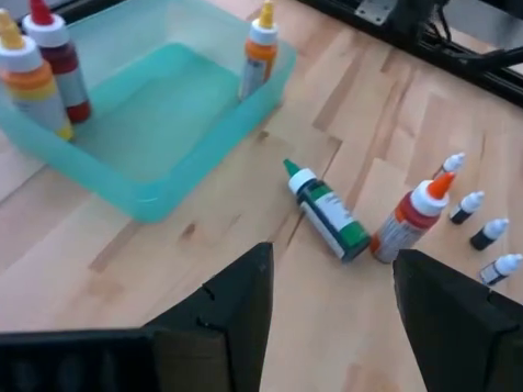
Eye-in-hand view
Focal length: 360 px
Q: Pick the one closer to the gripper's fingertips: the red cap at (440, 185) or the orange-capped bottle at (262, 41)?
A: red cap
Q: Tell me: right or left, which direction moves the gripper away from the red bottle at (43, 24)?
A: right
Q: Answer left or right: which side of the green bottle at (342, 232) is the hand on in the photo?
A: left
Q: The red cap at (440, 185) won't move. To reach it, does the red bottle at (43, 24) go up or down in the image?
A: down
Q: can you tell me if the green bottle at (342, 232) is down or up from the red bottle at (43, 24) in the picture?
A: down
